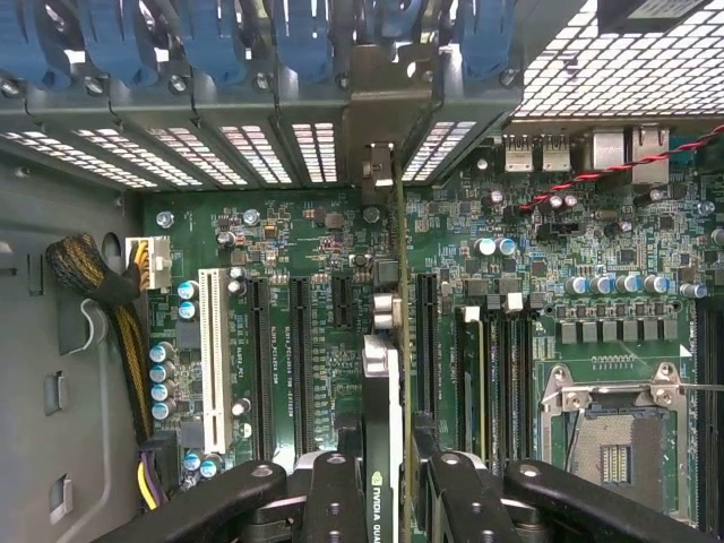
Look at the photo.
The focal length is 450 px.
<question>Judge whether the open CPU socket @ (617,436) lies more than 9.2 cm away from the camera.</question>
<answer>yes</answer>
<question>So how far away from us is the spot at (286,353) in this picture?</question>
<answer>21.8 cm</answer>
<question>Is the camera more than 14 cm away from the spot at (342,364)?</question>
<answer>yes</answer>
